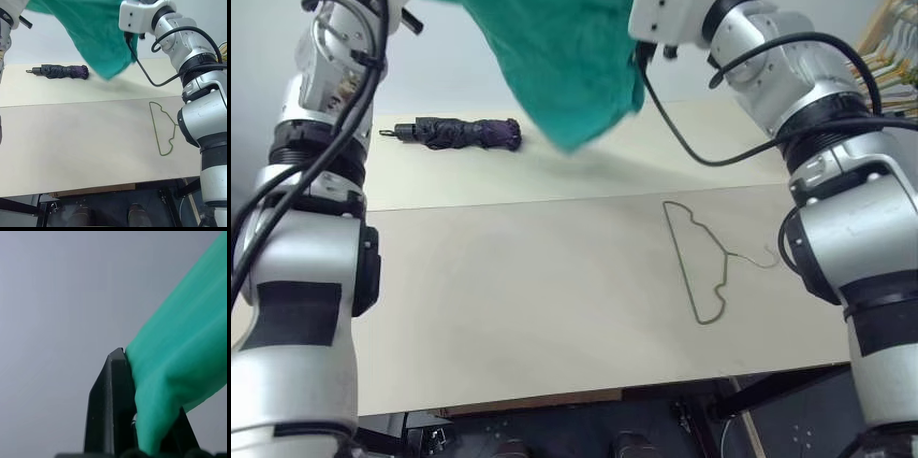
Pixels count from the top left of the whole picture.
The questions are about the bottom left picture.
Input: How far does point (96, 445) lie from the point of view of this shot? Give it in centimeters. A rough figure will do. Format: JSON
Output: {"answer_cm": 7}
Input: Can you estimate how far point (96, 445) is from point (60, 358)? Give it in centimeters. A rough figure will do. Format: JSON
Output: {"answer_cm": 45}
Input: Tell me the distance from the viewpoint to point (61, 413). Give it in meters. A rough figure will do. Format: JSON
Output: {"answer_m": 0.50}
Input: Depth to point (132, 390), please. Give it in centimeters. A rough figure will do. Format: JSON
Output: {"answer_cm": 7}
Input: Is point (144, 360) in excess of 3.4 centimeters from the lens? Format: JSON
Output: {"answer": true}
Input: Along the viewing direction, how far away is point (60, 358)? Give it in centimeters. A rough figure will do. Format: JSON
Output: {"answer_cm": 49}
